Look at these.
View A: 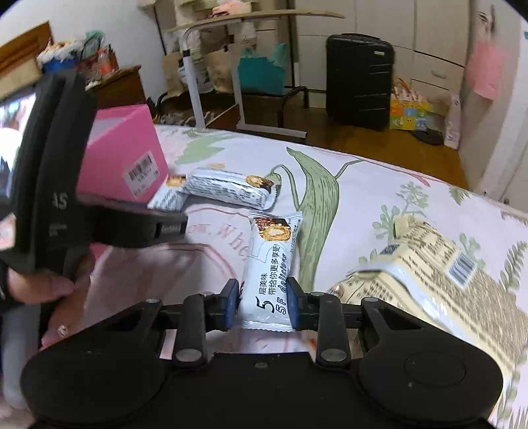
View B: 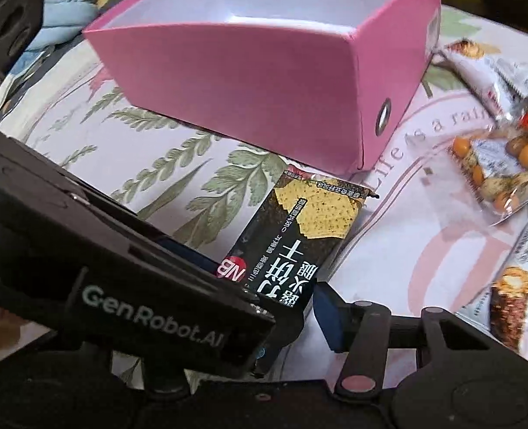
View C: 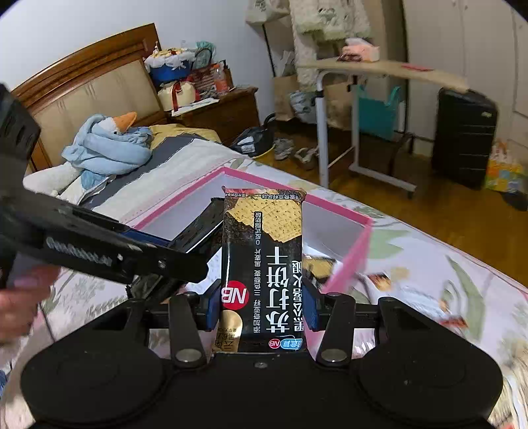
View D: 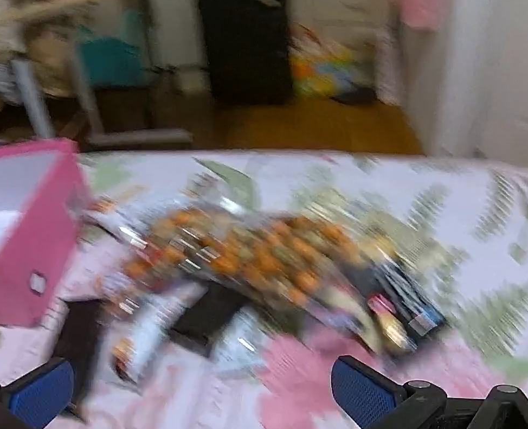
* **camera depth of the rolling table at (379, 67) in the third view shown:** 24.0 inches
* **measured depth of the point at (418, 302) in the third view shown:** 10.2 inches
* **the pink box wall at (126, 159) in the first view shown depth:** 9.1 inches
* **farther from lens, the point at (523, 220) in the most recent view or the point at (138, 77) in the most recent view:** the point at (138, 77) in the most recent view
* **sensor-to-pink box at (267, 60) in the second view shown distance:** 6.5 inches
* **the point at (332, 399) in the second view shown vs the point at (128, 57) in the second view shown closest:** the point at (332, 399) in the second view shown
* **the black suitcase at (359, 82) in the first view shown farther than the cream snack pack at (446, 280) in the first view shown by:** 36.4 inches
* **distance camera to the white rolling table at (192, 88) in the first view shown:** 32.1 inches
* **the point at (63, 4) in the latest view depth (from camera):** 32.6 inches
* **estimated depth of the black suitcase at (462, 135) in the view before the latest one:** 35.3 inches
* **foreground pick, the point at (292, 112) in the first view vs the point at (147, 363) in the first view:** the point at (147, 363) in the first view
